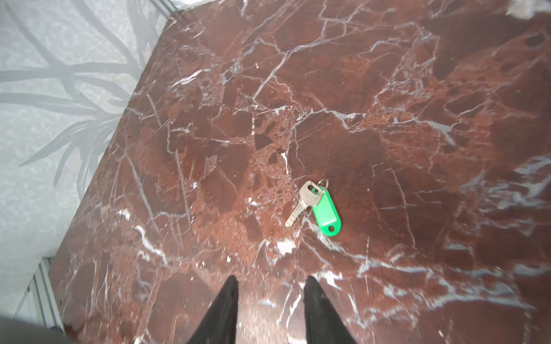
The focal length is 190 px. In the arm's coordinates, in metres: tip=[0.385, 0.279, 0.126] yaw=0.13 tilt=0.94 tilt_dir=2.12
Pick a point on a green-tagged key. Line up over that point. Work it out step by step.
Green-tagged key: pixel (318, 208)
Spot straight below the gripper: (323, 268)
Gap right in the picture: about 0.002 m
Gap up in the picture: about 0.053 m
Picture right, in the arm's axes = (cos(yaw), sin(yaw)) = (cos(0.13), sin(0.13)) = (0.992, 0.130)
Picture up, in the arm's axes = (-sin(yaw), cos(yaw)) = (-0.130, 0.992)
Move = gap right * picture right + gap up * picture up = 0.002 * (0.992, 0.130) + 0.053 * (-0.130, 0.992) = (-0.005, 0.053) m
Target = tip + move = (0.385, 0.279) + (-0.005, 0.053) = (0.380, 0.332) m
Distance to move = sqrt((-0.005)^2 + 0.053^2) = 0.053 m
Lined up before moving (within 0.02 m)? 0.053 >= 0.02, so no
